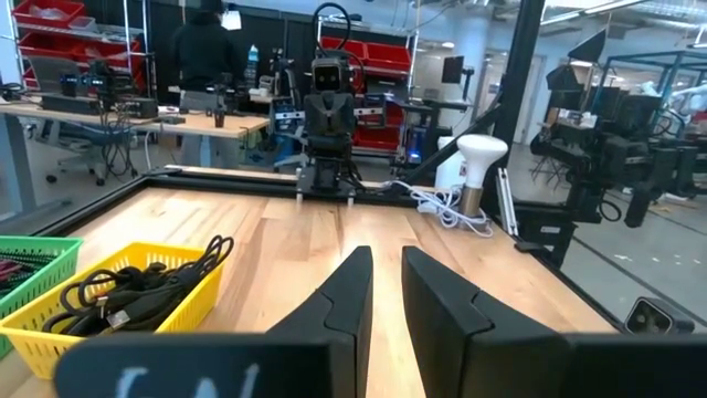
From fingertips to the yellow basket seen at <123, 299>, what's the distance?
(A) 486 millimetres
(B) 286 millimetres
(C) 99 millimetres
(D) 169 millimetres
B
